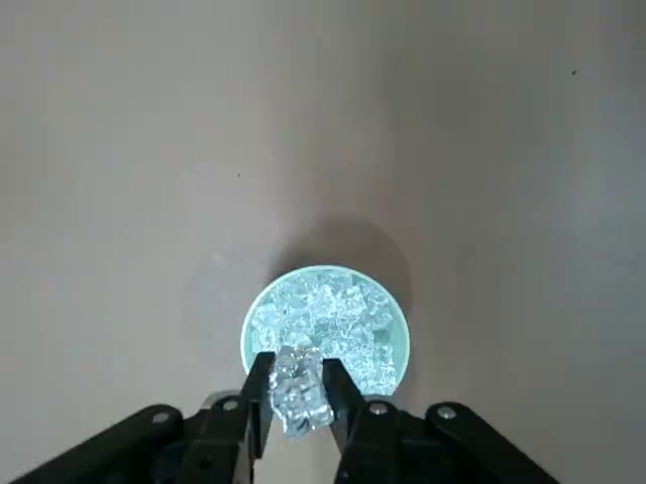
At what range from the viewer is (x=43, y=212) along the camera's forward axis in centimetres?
34.7

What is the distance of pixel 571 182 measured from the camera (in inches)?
13.57

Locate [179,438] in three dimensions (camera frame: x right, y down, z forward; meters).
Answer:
(-0.039, 0.051, 0.103)

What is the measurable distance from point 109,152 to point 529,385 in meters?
0.443

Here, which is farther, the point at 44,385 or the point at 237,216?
the point at 44,385

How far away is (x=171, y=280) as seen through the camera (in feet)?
1.171

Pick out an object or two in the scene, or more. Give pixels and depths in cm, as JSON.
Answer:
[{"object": "ice cube", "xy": [301, 406], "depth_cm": 13.3}]

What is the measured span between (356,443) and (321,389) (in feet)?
0.167

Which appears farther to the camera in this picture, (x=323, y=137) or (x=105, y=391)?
(x=105, y=391)

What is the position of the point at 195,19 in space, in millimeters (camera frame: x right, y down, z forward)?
(-107, -190, 322)

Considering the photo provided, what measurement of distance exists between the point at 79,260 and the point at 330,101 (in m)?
0.267

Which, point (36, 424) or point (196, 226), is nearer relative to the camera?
point (196, 226)

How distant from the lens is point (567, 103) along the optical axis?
13.15 inches

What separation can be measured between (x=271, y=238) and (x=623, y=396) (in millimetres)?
371

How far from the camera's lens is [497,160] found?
13.45 inches

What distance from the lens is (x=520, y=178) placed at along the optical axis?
1.129 feet

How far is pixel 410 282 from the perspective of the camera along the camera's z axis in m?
0.359

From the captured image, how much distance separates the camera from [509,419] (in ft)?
1.246
